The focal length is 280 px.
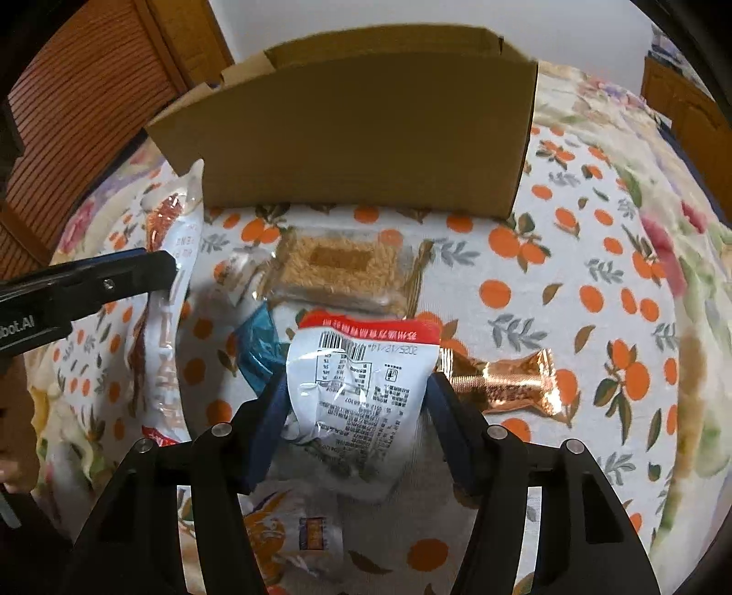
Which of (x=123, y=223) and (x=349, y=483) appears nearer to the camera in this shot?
(x=349, y=483)

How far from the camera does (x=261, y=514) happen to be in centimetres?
11.1

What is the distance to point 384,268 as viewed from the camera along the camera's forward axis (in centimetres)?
16.4

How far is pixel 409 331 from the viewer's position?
0.429 feet

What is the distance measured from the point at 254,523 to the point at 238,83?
0.26m

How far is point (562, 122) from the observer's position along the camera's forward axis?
294 mm

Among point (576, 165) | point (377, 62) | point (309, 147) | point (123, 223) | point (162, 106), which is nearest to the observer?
point (377, 62)

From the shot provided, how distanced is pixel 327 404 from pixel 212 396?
0.10m

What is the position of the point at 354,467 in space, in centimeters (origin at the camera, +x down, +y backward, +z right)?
(7.7, -11.6, -0.2)

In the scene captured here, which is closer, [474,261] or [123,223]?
[474,261]

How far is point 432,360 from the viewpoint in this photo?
122 mm

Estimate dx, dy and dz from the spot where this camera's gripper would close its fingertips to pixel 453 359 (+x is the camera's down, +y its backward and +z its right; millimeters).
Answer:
(-8, -6, 47)

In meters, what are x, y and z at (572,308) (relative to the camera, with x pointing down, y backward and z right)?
(0.003, -0.144, 0.139)

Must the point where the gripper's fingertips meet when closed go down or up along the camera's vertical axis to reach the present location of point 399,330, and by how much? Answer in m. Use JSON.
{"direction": "up", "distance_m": 0.024}

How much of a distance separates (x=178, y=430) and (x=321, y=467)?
3.03 inches

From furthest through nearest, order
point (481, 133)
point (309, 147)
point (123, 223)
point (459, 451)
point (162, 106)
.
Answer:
point (162, 106), point (123, 223), point (309, 147), point (481, 133), point (459, 451)

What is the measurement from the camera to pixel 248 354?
15.2 centimetres

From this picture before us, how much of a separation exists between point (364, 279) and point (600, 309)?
16.2cm

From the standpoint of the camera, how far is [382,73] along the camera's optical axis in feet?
0.37

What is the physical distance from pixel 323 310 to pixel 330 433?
8.3 cm

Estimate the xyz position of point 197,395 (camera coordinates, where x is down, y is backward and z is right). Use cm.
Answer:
(6.3, -16.3, -11.0)

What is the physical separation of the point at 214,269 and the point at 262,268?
0.05 m

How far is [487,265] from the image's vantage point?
0.17 meters

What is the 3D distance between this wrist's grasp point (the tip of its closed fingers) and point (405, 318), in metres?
0.05

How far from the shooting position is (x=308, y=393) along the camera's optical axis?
115mm

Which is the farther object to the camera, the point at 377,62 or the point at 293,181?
the point at 293,181

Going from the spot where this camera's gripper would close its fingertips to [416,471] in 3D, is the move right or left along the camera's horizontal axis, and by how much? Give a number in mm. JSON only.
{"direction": "right", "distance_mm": 28}
